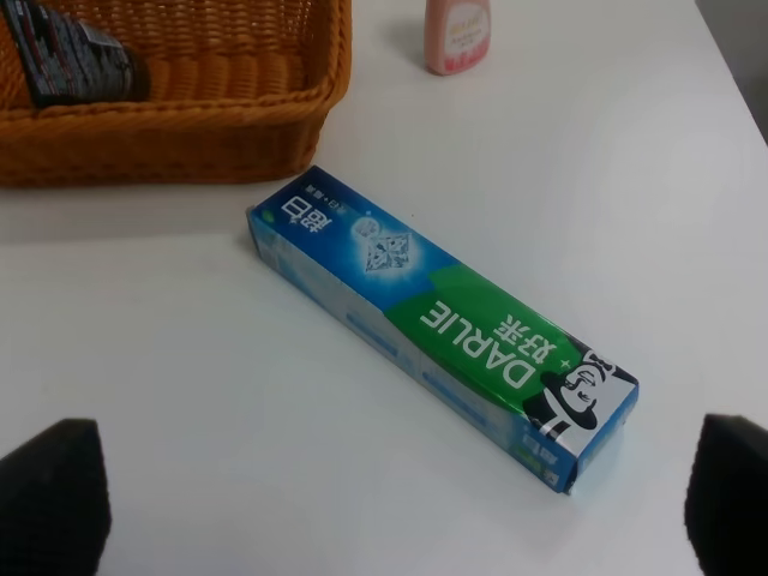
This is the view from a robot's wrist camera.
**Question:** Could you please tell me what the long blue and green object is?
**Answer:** It is a box of Darlie toothpaste.

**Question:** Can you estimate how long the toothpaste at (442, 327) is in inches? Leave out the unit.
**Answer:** 9.3

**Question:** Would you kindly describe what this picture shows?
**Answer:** A boxed item with Darlie branding lies on a white surface, with a brown woven basket holding a dark package and part of a pink bottle behind it, and dark gripper fingers at the lower edges.

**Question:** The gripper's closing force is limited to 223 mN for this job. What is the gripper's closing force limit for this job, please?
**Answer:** The closing force limit is 223 mN.

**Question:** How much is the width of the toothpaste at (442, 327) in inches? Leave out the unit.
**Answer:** 2.6

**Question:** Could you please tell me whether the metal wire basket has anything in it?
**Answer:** The basket is brown and woven rather than metal wire, and it has a dark packaged item in it.

